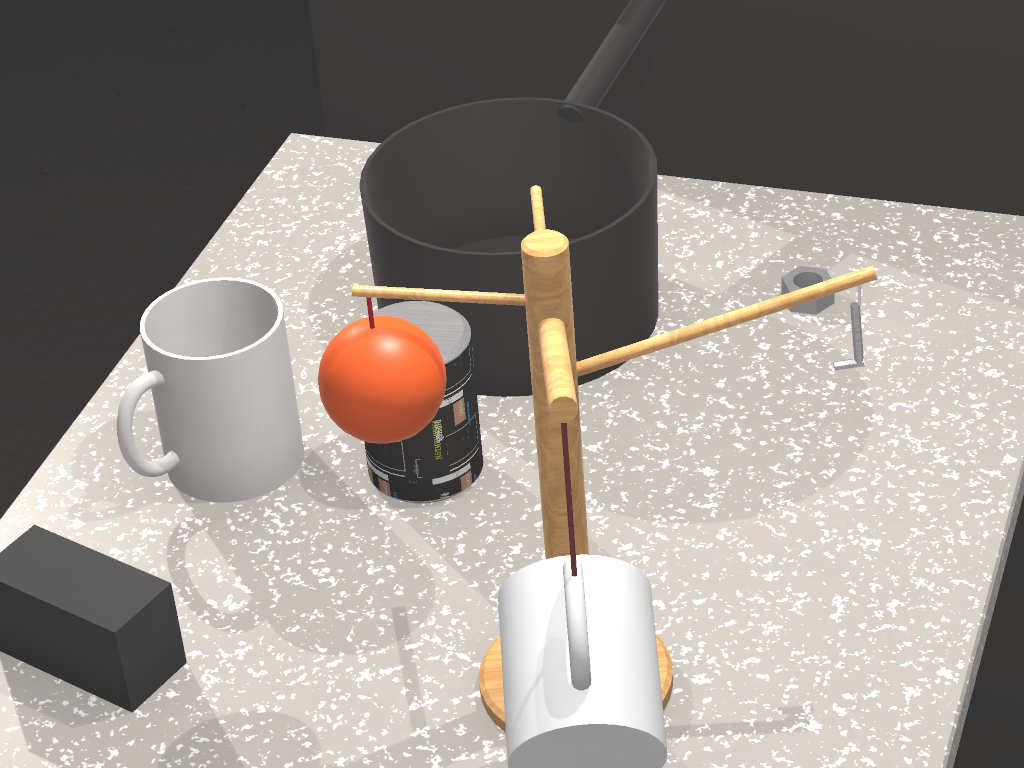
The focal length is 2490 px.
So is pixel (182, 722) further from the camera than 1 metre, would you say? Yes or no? Yes.
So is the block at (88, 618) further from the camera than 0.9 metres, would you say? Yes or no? Yes.
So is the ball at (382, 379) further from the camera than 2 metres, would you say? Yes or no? No.
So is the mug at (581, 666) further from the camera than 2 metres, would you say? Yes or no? No.
